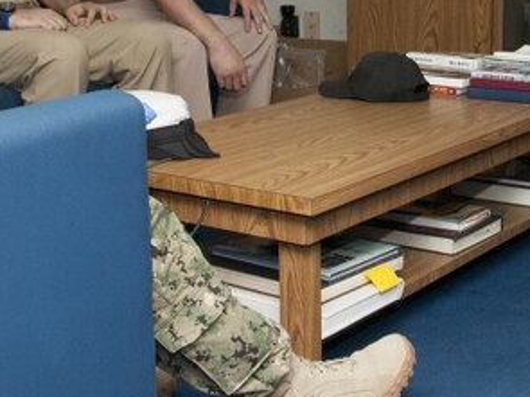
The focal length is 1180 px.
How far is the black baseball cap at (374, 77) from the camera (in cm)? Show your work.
Opposite edges: (321, 84), (429, 83)
Actual size ≈ 28.2 cm
Size in pixels = √((429 − 321)² + (84 − 83)²) = 108 px
Distance = focal length × actual size ÷ size in pixels = 1180 × 28.2 ÷ 108 = 308.1 cm
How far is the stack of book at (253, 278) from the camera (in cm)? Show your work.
Opposite edges: (208, 258), (404, 255)
Actual size ≈ 39.2 cm
Size in pixels = √((404 − 208)² + (258 − 255)²) = 196 px
Distance = focal length × actual size ÷ size in pixels = 1180 × 39.2 ÷ 196 = 236.0 cm
